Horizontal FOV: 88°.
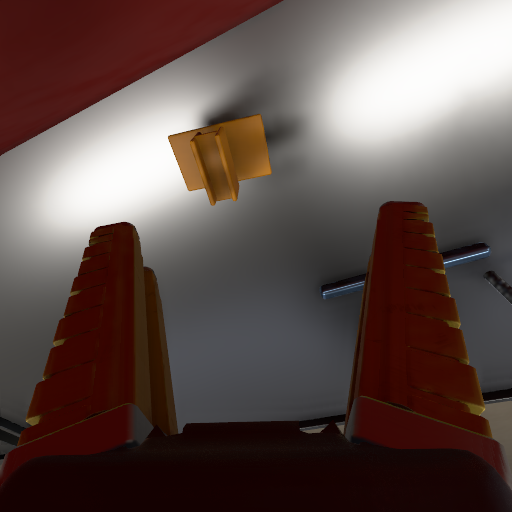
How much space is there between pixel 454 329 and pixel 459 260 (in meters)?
0.266

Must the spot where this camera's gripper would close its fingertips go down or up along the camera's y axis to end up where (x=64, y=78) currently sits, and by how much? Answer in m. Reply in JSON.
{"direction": "up", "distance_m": 0.063}

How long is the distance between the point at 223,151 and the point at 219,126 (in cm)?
4.4

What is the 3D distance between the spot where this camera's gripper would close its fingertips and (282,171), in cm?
11.8

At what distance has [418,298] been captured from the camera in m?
0.076

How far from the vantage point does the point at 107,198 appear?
256mm

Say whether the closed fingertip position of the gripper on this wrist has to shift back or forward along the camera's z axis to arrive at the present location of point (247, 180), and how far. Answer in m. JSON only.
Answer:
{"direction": "forward", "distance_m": 0.097}

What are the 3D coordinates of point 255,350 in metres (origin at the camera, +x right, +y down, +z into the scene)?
(-0.001, 0.145, 0.404)

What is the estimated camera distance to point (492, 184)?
0.243 metres

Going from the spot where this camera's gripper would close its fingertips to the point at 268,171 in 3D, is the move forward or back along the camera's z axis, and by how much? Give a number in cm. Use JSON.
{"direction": "forward", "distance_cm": 8.8}

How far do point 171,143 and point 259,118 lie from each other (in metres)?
0.076

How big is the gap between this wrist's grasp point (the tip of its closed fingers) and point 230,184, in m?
0.072

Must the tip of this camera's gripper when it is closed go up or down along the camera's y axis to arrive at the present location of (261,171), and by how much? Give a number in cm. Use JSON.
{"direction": "up", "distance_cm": 7.0}

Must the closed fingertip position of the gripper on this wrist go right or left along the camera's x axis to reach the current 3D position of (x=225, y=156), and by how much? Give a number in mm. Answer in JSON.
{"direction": "left", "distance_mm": 22}

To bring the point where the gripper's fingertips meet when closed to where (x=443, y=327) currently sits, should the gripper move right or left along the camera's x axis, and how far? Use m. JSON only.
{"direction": "right", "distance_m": 0.048}

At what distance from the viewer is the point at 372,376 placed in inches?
2.40

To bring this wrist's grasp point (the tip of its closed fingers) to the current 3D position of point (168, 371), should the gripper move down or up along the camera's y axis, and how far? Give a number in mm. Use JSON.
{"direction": "down", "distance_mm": 53}

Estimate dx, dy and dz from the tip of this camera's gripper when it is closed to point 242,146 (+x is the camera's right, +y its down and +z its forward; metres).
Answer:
(-0.012, -0.087, 0.075)

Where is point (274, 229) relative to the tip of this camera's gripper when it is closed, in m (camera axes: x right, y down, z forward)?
(0.019, -0.022, 0.128)

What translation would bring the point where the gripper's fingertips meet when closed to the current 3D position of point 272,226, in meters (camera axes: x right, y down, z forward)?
(0.017, -0.025, 0.126)
